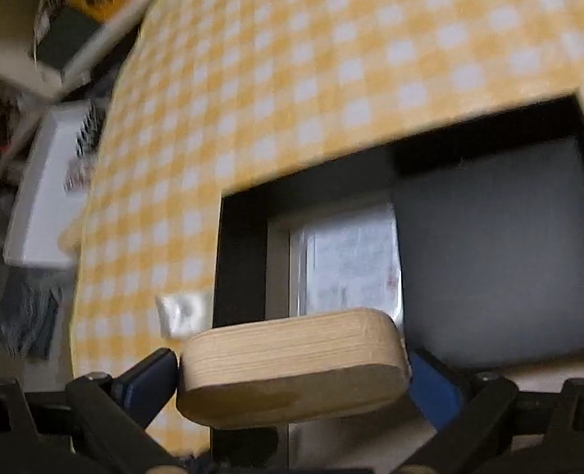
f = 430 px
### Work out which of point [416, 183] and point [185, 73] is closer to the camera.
Point [416, 183]

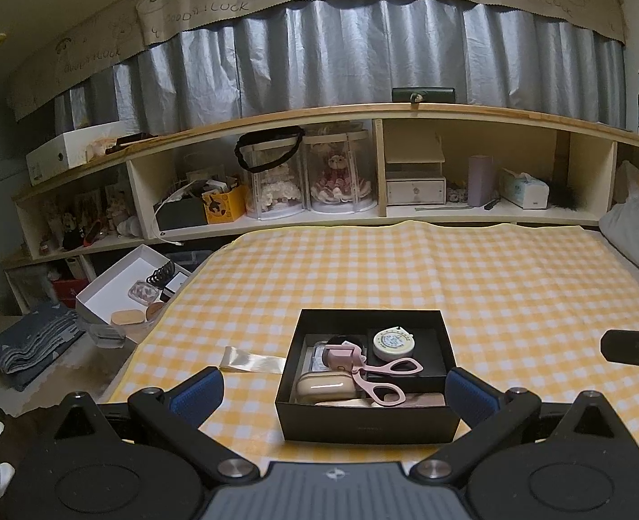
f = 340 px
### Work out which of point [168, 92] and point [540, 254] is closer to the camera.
Point [540, 254]

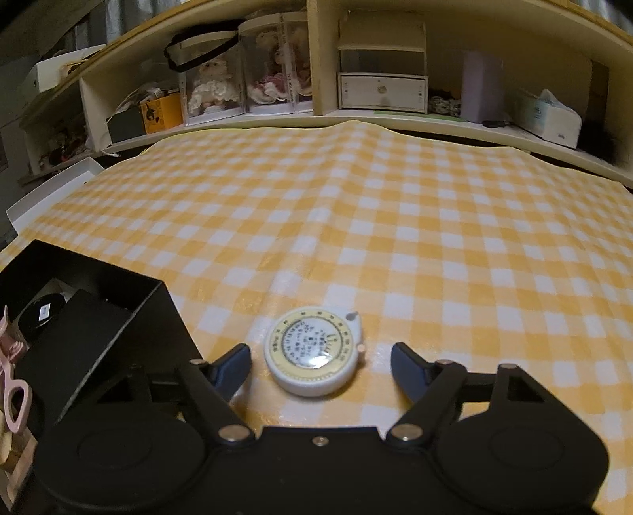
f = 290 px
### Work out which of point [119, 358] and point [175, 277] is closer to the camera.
Point [119, 358]

